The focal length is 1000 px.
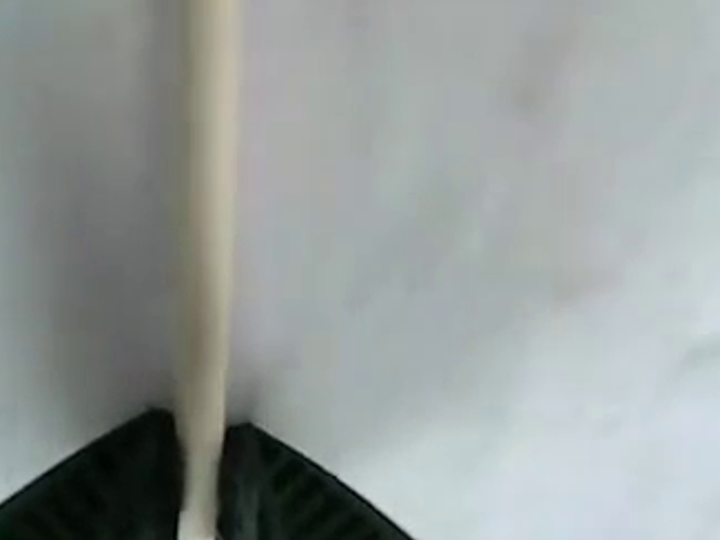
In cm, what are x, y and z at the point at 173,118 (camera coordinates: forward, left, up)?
(12.0, 2.2, 1.8)

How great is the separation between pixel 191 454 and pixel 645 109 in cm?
7.4

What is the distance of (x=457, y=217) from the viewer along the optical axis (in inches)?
5.16

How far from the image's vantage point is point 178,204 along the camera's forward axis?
0.408 feet

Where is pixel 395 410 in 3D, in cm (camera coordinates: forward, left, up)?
(14.2, -0.5, -2.0)

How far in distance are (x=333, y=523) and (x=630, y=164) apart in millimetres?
59

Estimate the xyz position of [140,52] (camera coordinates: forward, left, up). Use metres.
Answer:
(0.116, 0.026, 0.026)

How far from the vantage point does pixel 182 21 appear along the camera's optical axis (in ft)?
0.38

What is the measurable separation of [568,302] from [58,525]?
7.3cm

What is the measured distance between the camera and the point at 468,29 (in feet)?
0.40

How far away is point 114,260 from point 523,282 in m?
0.05

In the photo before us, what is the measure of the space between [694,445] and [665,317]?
0.02 m

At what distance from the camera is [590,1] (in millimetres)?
123

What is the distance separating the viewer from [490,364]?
14.1 centimetres

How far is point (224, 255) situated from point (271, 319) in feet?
0.04

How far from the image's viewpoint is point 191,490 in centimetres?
13.8

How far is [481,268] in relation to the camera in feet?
0.44

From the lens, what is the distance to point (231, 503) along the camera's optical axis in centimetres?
12.0
